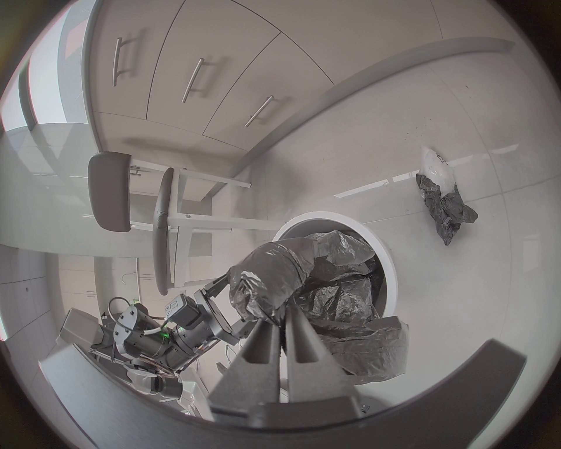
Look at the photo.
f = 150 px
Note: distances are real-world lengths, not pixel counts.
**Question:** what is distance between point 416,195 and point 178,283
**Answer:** 80.6 cm

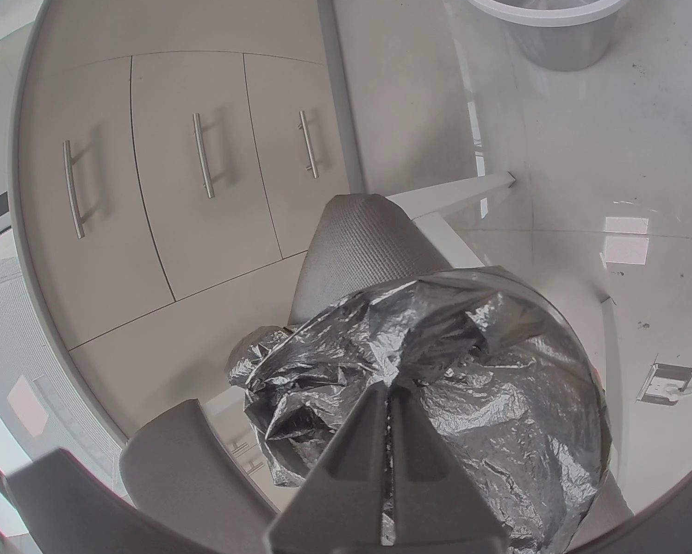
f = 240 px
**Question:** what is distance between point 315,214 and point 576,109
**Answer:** 57.6 cm

